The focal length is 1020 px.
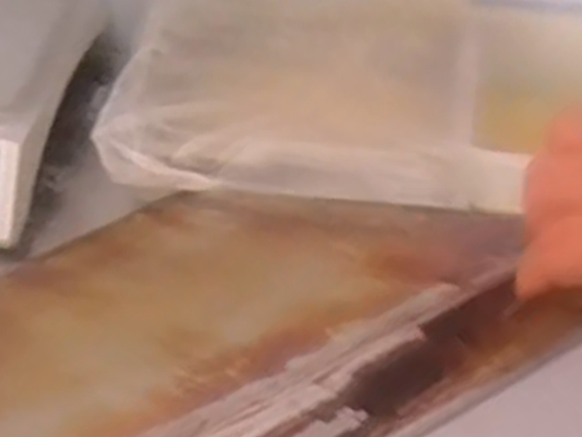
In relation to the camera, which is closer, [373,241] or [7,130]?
[373,241]

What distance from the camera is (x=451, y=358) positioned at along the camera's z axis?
448 mm

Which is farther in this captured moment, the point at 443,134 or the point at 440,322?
the point at 443,134

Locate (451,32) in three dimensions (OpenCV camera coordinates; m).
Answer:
(0.168, -0.194, 1.101)

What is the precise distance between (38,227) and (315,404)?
0.692 metres

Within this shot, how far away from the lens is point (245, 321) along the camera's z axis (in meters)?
0.520

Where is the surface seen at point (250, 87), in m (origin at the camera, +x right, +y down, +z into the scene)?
(-0.042, -0.136, 1.087)

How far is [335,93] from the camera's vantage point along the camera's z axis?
1.093 metres

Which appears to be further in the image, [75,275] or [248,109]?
[248,109]

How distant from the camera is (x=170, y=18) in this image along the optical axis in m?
1.078

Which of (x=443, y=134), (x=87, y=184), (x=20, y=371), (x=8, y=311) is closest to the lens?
(x=20, y=371)

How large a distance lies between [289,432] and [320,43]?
2.422ft

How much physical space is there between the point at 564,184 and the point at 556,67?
708mm

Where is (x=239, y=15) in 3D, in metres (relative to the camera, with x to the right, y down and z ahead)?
(-0.054, -0.211, 1.096)

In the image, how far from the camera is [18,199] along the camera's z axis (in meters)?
0.996

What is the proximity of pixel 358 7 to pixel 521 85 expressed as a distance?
0.190 meters

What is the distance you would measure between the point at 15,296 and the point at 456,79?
1.768ft

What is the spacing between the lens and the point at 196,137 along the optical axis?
965 millimetres

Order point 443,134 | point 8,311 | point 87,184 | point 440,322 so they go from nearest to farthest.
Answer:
point 440,322
point 8,311
point 443,134
point 87,184

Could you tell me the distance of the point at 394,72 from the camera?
3.601ft

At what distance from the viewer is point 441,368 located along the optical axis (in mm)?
444

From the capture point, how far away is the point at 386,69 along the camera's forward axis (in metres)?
1.098

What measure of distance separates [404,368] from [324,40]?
0.709m
